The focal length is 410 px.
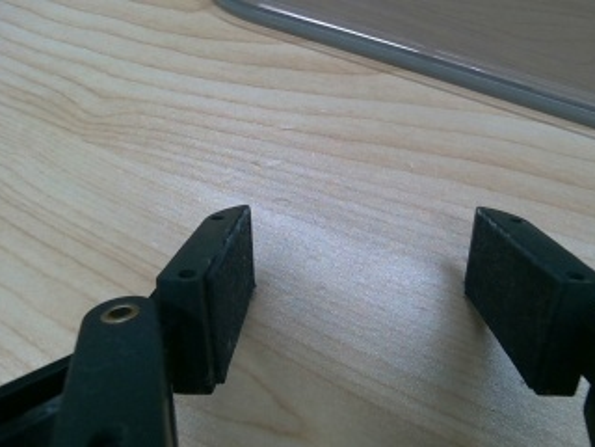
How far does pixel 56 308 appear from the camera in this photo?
0.355 ft

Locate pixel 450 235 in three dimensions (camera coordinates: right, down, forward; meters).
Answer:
(0.043, 0.003, 0.110)

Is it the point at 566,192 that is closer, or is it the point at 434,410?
the point at 434,410

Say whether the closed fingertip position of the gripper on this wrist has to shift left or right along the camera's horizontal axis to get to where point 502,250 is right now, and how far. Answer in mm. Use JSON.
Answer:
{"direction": "right", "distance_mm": 23}

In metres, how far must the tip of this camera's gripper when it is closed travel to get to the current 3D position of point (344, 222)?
0.008

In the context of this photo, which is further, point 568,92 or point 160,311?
point 568,92

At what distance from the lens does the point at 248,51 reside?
15.3 cm

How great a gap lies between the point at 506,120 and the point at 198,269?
114 millimetres

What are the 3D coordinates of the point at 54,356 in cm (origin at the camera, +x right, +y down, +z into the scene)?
(-5.8, 3.2, 10.2)

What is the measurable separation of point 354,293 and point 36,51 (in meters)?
0.152

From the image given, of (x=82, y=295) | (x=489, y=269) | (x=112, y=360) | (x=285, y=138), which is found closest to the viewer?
(x=112, y=360)

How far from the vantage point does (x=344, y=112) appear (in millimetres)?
135

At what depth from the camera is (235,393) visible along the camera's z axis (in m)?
0.094

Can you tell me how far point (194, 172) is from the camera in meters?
0.127

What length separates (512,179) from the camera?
0.118m

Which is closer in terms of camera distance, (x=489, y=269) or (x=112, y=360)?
(x=112, y=360)

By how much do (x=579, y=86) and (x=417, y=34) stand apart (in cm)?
6.0

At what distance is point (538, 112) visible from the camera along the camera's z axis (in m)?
0.130

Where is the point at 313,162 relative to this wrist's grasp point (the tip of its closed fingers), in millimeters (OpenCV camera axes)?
(-12, -25, 14)

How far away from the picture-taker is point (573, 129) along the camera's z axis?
12.6cm

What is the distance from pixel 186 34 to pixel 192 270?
12.8 centimetres

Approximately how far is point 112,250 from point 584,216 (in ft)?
0.439

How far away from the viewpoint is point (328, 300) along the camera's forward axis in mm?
104

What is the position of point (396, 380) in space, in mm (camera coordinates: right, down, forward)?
(23, 37, 93)

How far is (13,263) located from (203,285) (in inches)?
3.24

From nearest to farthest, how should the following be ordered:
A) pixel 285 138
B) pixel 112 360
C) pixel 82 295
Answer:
pixel 112 360 → pixel 82 295 → pixel 285 138

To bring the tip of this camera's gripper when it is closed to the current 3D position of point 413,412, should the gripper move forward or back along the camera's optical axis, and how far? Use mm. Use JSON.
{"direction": "back", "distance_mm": 22}
